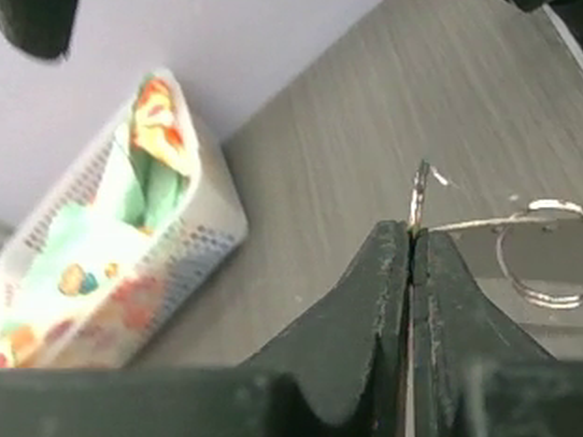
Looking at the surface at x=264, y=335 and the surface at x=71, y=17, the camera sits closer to the surface at x=71, y=17.
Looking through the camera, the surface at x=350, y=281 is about 0.115 m away.
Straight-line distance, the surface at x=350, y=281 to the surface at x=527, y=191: 0.525 m.
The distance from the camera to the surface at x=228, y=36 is 0.944 m.
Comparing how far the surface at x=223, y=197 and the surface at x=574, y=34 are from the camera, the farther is the surface at x=223, y=197.
